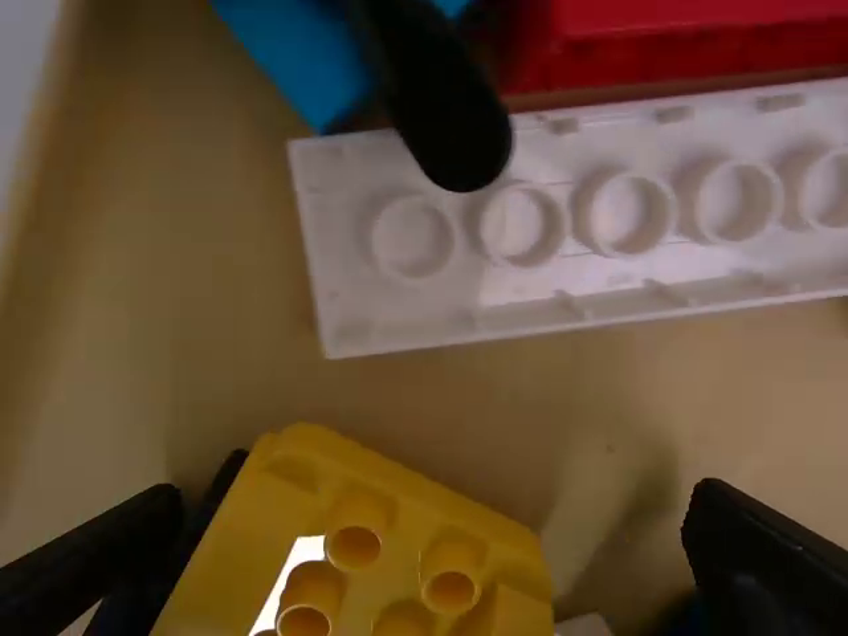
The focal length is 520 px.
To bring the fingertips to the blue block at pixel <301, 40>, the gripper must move 2 centimetres to the left, 8 centimetres up and 0 centimetres forward.
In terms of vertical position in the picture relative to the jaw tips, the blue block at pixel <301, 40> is further up.
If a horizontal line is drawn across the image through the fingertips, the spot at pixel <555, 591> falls below it.
